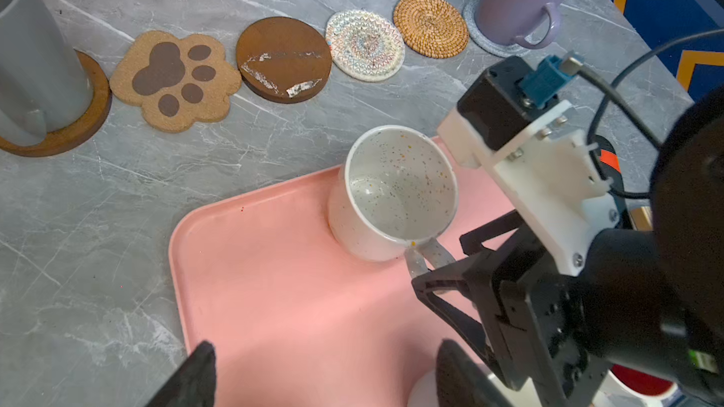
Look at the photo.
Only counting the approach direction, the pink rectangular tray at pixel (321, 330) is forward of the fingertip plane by 14.0 cm.
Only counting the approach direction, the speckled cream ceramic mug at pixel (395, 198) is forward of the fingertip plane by 22.8 cm.
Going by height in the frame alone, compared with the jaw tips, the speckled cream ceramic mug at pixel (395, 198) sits higher.
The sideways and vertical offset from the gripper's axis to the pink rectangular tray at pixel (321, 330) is 0.3 cm left and 15.9 cm down.
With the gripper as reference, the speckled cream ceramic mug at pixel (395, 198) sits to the right.
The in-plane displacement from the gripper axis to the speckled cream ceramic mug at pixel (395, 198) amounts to 7.1 cm right and 8.9 cm down.
